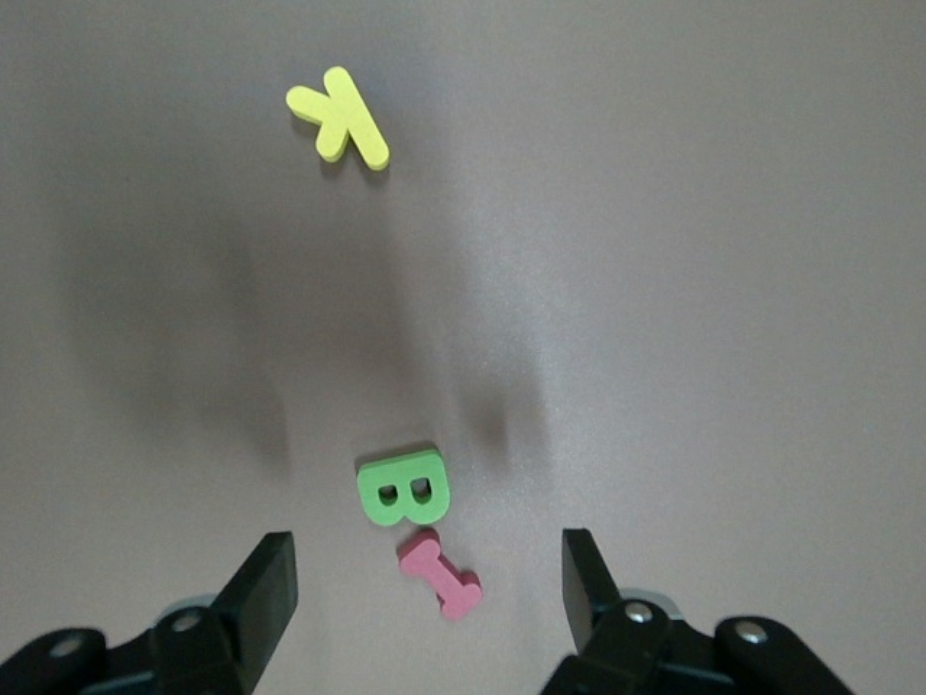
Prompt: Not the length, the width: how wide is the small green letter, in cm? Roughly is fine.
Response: Edge to edge, the small green letter spans 3 cm.

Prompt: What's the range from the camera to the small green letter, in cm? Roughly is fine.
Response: The depth of the small green letter is 20 cm.

